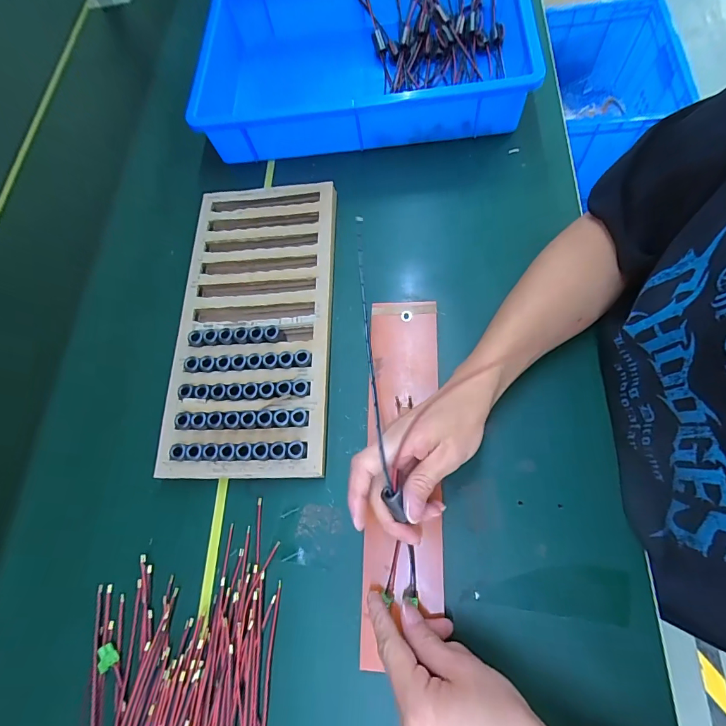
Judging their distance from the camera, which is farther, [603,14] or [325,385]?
[603,14]

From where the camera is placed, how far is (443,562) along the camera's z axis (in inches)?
14.16

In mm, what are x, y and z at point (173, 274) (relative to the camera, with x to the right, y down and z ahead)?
(-254, -119, 529)

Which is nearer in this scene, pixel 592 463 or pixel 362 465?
pixel 362 465

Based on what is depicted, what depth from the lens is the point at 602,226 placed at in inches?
14.17

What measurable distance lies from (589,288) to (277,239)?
0.342 metres

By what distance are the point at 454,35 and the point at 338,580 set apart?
69.5cm

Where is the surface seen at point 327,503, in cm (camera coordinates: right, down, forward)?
(-3.6, 14.0, 39.2)

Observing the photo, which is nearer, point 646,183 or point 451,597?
point 646,183

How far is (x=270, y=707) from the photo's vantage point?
33.7 centimetres

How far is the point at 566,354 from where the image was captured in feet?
1.270

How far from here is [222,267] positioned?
1.569ft

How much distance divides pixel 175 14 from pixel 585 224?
73.9 cm

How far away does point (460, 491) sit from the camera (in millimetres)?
378

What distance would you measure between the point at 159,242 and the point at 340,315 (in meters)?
0.267

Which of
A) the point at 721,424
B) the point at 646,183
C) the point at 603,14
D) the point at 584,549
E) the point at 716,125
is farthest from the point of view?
the point at 603,14

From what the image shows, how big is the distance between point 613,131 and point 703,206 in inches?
30.36

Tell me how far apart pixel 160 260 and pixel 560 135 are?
0.535m

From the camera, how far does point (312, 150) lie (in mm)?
524

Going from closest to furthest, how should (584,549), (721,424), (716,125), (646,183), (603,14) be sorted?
(721,424)
(716,125)
(646,183)
(584,549)
(603,14)

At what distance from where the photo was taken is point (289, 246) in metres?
0.470

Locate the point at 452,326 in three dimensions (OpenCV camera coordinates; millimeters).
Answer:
(99, -40, 435)

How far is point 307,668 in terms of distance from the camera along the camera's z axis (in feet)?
1.139
